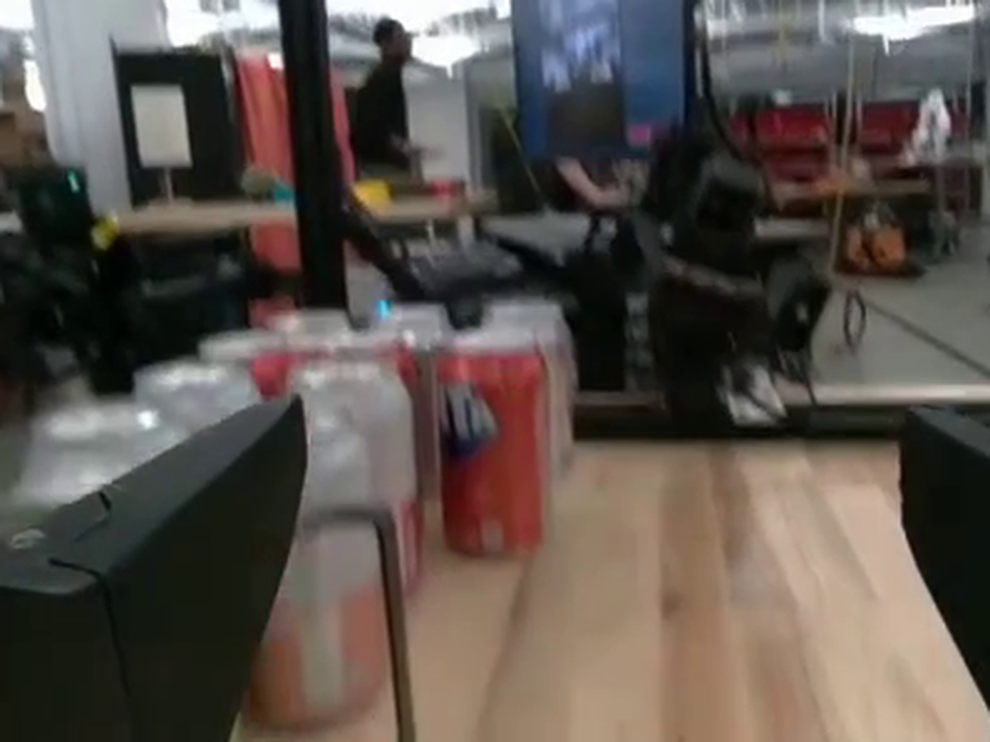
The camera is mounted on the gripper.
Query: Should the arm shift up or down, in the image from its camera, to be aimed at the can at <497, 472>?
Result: down
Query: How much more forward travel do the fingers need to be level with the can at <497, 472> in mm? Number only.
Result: 296
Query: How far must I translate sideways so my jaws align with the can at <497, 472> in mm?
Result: left by 33
